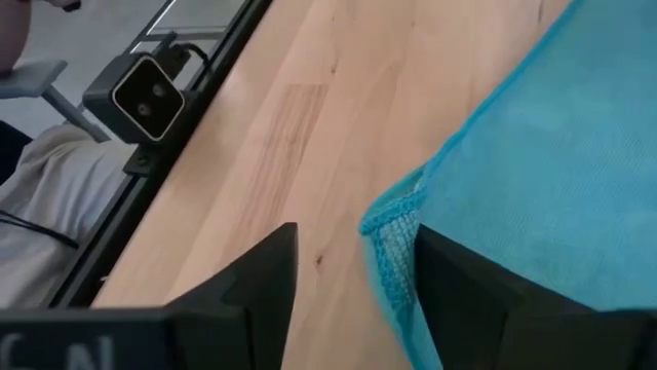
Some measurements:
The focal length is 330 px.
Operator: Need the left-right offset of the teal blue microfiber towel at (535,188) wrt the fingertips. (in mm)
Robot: right: 88 mm
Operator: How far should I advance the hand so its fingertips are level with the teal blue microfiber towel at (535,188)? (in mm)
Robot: 51 mm
